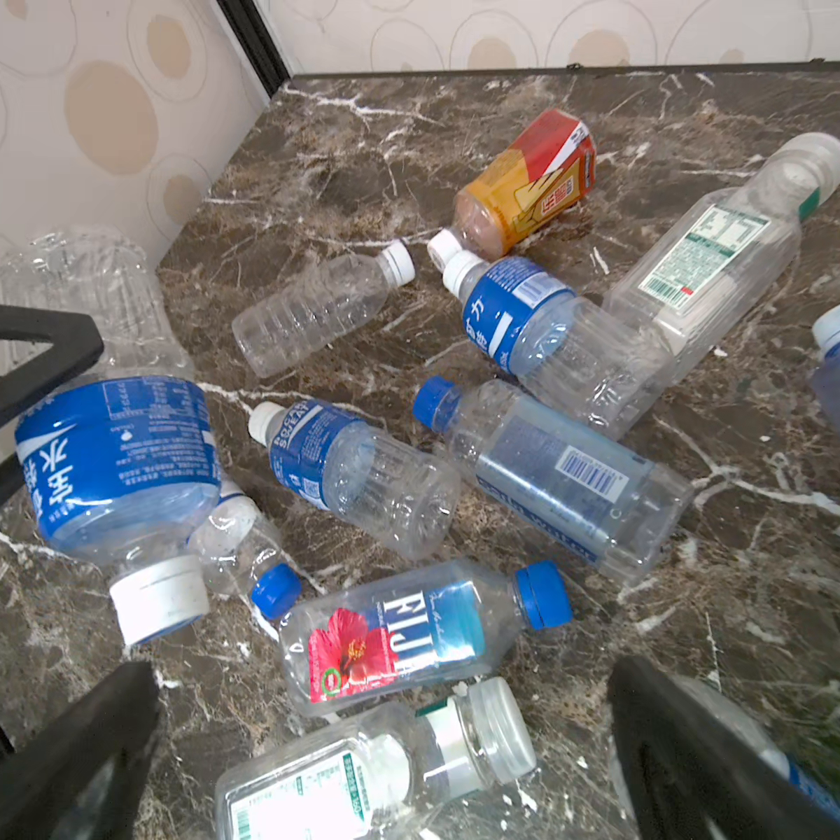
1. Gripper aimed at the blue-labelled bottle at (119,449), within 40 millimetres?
no
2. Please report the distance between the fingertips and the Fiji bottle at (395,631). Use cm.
16.6 centimetres
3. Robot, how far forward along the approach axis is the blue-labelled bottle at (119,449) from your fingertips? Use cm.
8.4 centimetres
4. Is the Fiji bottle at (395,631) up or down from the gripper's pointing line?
down
